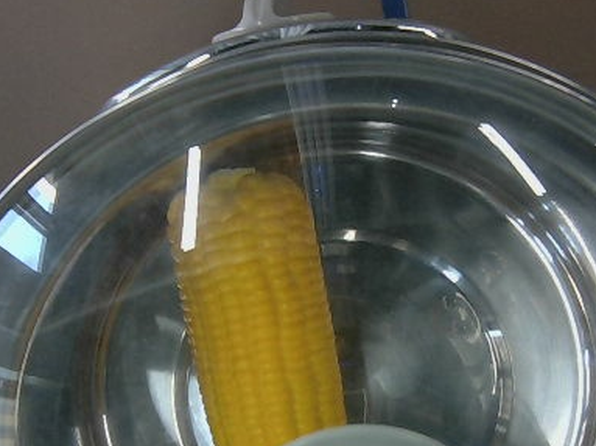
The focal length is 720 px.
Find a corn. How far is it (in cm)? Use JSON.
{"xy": [262, 327], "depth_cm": 23.0}
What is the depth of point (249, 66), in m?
0.182
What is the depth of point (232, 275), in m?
0.226
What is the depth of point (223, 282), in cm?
22.7
